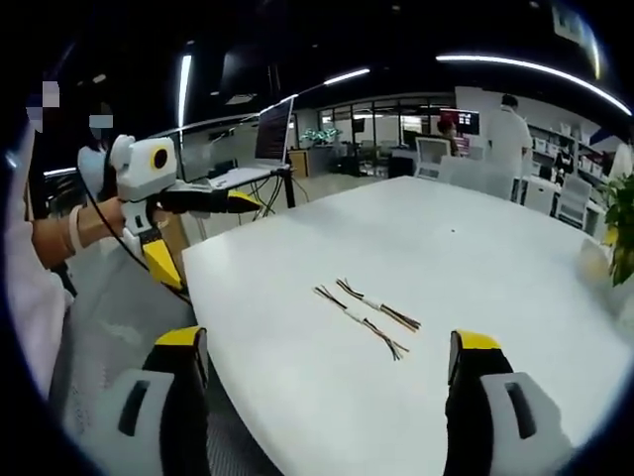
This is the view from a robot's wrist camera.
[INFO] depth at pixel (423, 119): 14.6 feet
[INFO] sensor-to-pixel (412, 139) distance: 14.1 feet
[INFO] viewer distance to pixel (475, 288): 1.0 feet
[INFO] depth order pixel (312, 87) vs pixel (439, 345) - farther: pixel (312, 87)
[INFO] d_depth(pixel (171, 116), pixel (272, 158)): 9.8 feet
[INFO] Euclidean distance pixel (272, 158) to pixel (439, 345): 2.4 feet
